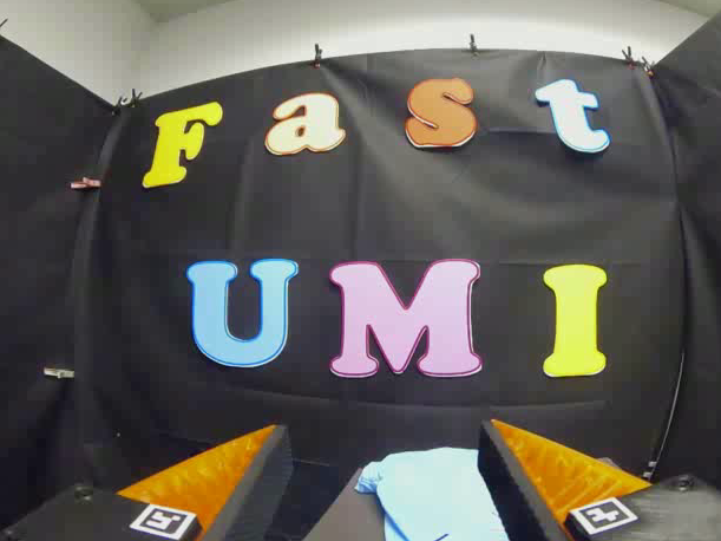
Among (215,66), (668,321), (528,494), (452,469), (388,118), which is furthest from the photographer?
(215,66)

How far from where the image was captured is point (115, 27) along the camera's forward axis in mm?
1325

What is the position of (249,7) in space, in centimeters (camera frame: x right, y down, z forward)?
(-58.4, -148.7, 143.5)

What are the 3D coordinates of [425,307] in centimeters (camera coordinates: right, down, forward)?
(14.7, 9.8, 87.0)

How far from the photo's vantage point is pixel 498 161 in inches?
35.94

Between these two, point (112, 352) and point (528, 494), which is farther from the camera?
point (112, 352)

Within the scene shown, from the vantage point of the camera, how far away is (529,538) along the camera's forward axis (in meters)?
0.070

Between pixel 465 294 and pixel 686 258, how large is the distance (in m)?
0.645

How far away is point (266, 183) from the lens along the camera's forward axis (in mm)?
1019

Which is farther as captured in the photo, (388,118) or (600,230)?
(388,118)

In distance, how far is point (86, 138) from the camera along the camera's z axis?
113.4 centimetres

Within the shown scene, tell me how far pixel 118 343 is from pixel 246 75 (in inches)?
43.02

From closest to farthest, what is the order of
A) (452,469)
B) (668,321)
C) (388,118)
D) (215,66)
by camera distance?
(452,469)
(668,321)
(388,118)
(215,66)

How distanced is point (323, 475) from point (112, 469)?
29.17 inches

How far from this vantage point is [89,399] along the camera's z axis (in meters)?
0.946

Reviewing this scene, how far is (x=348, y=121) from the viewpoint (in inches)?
39.99

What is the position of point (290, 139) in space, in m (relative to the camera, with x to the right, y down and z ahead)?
(-0.203, -0.425, 1.036)

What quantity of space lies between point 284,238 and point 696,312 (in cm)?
110.0

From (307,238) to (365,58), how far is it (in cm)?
70.7

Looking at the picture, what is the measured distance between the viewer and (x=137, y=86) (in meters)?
1.453

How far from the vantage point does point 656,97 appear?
865mm

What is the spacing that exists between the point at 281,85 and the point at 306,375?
99.7cm

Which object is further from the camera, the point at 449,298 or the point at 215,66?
the point at 215,66
